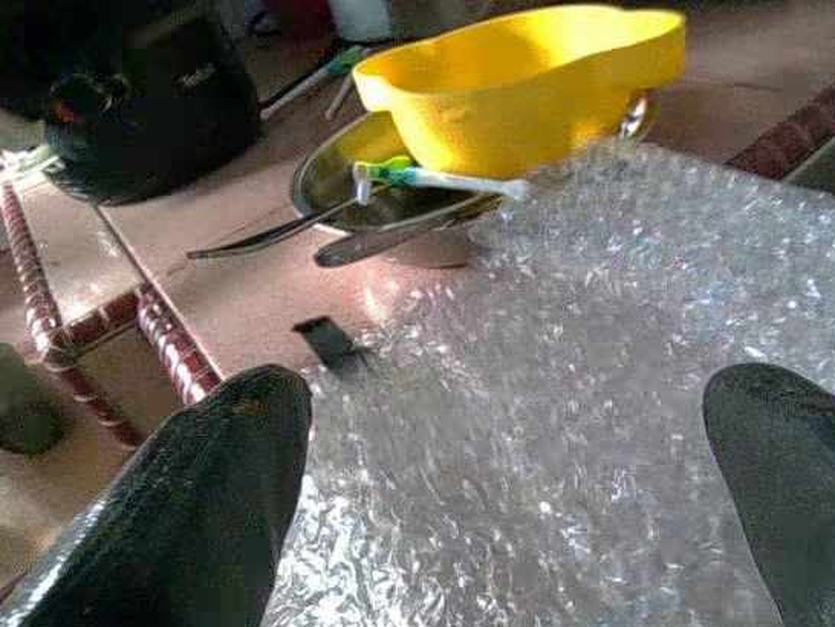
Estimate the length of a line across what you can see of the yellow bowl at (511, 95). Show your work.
Physical size: about 11.6 cm
Edge pixels: (398, 129), (684, 44)
Apparent size = sqrt((684 - 398)^2 + (129 - 44)^2) = 298 px
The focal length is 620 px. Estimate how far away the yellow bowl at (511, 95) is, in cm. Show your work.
Distance = focal length * physical size / apparent size = 620 * 11.6 / 298 = 24.1 cm
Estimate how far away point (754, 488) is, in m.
0.084
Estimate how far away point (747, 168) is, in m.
0.257
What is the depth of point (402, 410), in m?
0.161
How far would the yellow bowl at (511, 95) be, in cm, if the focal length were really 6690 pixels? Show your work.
Distance = focal length * physical size / apparent size = 6690 * 11.6 / 298 = 260.4 cm
